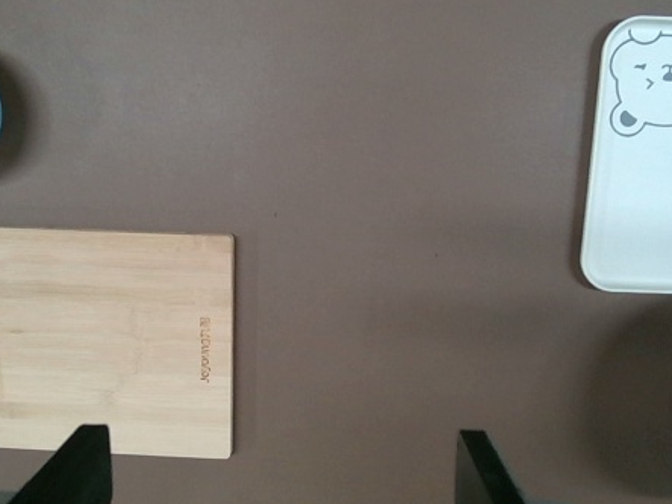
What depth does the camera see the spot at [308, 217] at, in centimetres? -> approximately 59.0 centimetres
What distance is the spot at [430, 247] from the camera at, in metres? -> approximately 0.596 metres
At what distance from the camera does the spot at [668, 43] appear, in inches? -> approximately 22.2 inches
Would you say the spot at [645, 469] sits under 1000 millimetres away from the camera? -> yes
